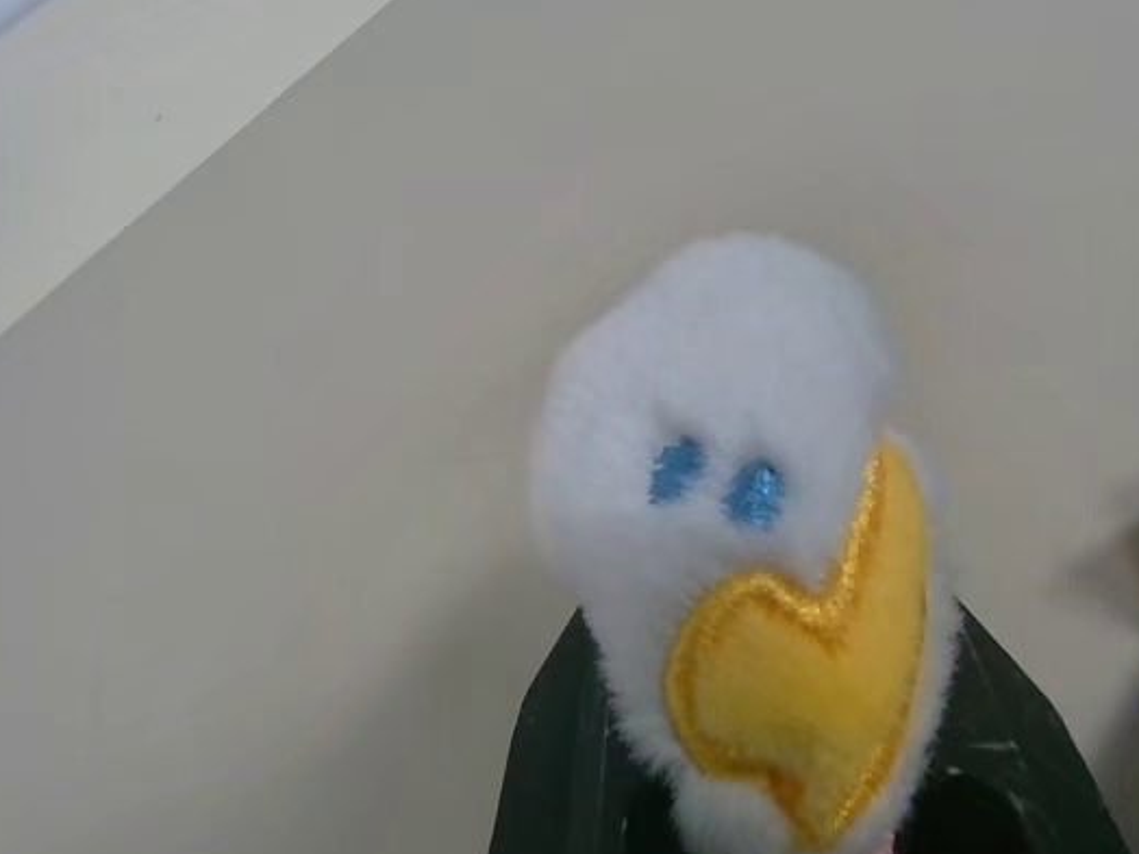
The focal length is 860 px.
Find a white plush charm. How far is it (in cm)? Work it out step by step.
Position in the image: (737, 535)
Endpoints: (599, 648), (935, 551)
Size in the image = sqrt((935 - 599)**2 + (648 - 551)**2) = 350 px
True size ~ 2.8 cm
Distance from the camera = focal length * true size / size in the image = 860 * 2.8 / 350 = 6.9 cm
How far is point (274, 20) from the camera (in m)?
0.34
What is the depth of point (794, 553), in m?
0.06
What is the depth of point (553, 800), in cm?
6.1
